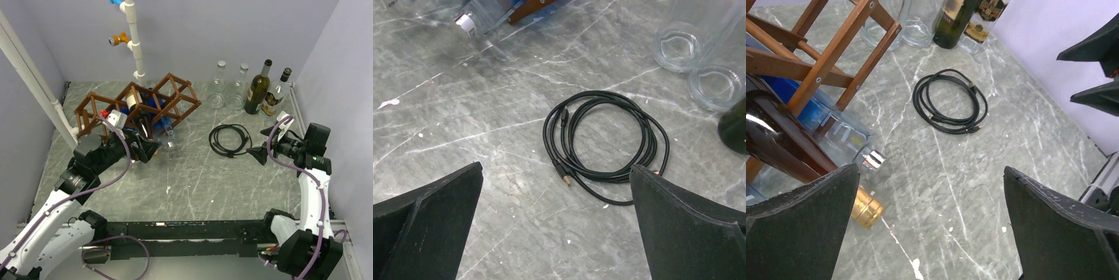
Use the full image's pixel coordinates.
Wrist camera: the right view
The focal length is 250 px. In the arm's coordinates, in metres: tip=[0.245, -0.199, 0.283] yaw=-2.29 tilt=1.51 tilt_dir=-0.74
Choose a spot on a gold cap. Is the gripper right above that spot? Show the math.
Gold cap: pixel (867, 208)
Going straight down, the gripper lands at: (865, 256)
Offset right in the image ≈ -0.022 m
Offset up in the image ≈ 0.016 m
Image right, in the arm's axes = (cos(yaw), sin(yaw)) = (cos(-2.29), sin(-2.29)) = (-0.659, -0.752)
Image up, in the arm's axes = (-sin(yaw), cos(yaw)) = (0.752, -0.659)
Move = offset right * image right + offset up * image up = -0.022 * (-0.659, -0.752) + 0.016 * (0.752, -0.659) = (0.027, 0.006) m
New position = tip + move = (0.245, -0.199) + (0.027, 0.006) = (0.272, -0.193) m
Distance to move = sqrt(0.027^2 + 0.006^2) = 0.028 m
Lined up (within 0.02 m)? 0.028 >= 0.02, so no
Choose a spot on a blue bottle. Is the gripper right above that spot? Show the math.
Blue bottle: pixel (831, 125)
Going straight down, the gripper lands at: (865, 256)
Offset right in the image ≈ -0.082 m
Offset up in the image ≈ 0.130 m
Image right, in the arm's axes = (cos(yaw), sin(yaw)) = (cos(-2.29), sin(-2.29)) = (-0.659, -0.752)
Image up, in the arm's axes = (-sin(yaw), cos(yaw)) = (0.752, -0.659)
Move = offset right * image right + offset up * image up = -0.082 * (-0.659, -0.752) + 0.130 * (0.752, -0.659) = (0.152, -0.024) m
New position = tip + move = (0.245, -0.199) + (0.152, -0.024) = (0.397, -0.223) m
Distance to move = sqrt(0.152^2 + (-0.024)^2) = 0.154 m
Lined up (within 0.02 m)? 0.154 >= 0.02, so no
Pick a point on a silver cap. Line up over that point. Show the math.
Silver cap: pixel (874, 159)
Going straight down, the gripper lands at: (865, 256)
Offset right in the image ≈ -0.019 m (measured parallel to the ground, though from here the point appears right of the landing spot)
Offset up in the image ≈ 0.104 m
Image right, in the arm's axes = (cos(yaw), sin(yaw)) = (cos(-2.29), sin(-2.29)) = (-0.659, -0.752)
Image up, in the arm's axes = (-sin(yaw), cos(yaw)) = (0.752, -0.659)
Move = offset right * image right + offset up * image up = -0.019 * (-0.659, -0.752) + 0.104 * (0.752, -0.659) = (0.091, -0.054) m
New position = tip + move = (0.245, -0.199) + (0.091, -0.054) = (0.336, -0.253) m
Distance to move = sqrt(0.091^2 + (-0.054)^2) = 0.106 m
Lined up before moving (within 0.02 m)? 0.106 >= 0.02, so no
